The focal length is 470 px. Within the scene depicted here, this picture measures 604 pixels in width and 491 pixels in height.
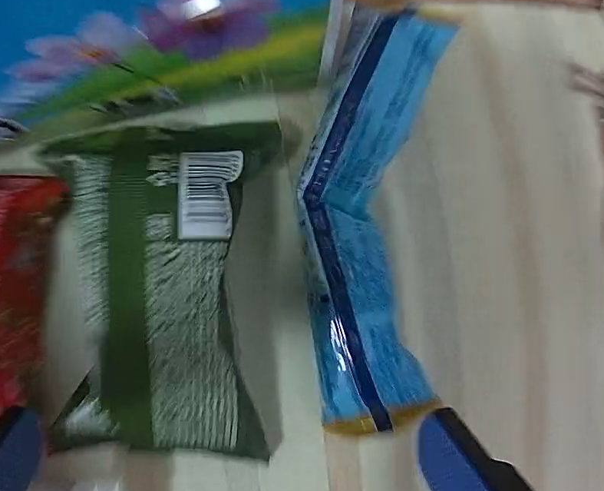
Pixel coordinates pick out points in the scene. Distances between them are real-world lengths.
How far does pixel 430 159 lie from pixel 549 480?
0.775 ft

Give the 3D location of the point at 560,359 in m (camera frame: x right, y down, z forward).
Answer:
(0.174, 0.072, 0.280)

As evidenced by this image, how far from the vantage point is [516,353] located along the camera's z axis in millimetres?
279

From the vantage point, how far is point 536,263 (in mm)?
280

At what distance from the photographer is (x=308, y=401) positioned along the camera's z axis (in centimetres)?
26.4

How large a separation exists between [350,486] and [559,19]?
34.6 cm

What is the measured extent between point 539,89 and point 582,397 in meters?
0.207

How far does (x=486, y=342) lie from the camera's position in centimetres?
27.8

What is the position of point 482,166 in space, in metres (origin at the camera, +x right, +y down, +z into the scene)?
(0.112, -0.049, 0.280)

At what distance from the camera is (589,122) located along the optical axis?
0.927 ft

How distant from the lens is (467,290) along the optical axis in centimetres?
27.8

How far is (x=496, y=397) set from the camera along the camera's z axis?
10.93 inches

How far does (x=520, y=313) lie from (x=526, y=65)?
0.161 m

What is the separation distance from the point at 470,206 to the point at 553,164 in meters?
0.071

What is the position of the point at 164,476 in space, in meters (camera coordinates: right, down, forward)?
(-0.078, 0.137, 0.253)

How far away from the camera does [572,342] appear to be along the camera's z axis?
280 mm

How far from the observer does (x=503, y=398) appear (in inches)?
10.94

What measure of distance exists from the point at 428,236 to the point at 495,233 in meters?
0.045
